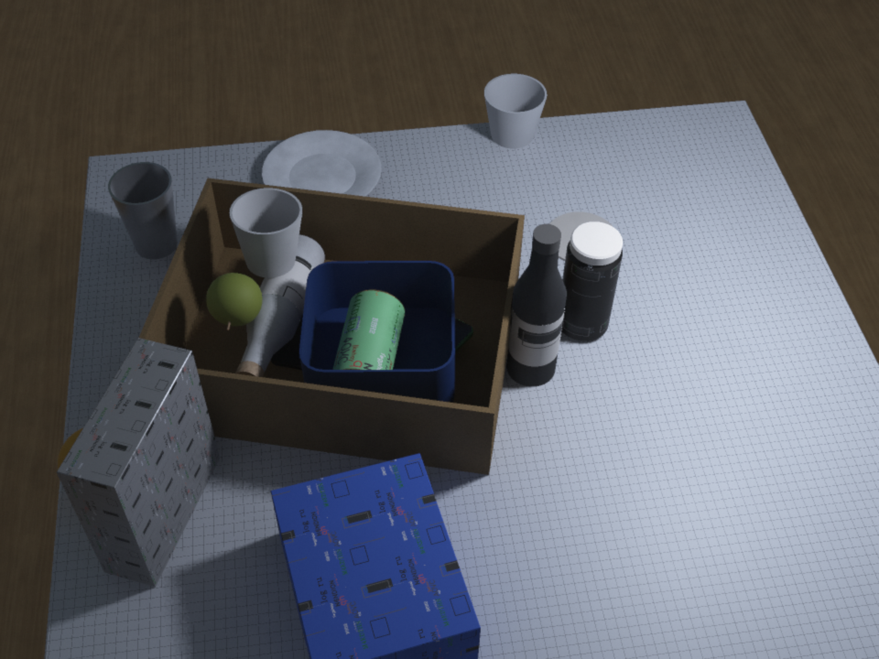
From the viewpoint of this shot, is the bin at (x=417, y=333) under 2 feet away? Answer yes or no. No.
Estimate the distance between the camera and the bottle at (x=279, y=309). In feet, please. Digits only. 4.2
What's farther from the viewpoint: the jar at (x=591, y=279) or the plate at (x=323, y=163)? plate
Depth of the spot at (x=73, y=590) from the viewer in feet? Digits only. 3.8
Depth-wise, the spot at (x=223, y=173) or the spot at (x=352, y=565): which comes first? spot at (x=352, y=565)
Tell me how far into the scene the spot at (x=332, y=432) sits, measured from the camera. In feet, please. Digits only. 4.0
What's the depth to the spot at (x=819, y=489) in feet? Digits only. 4.1
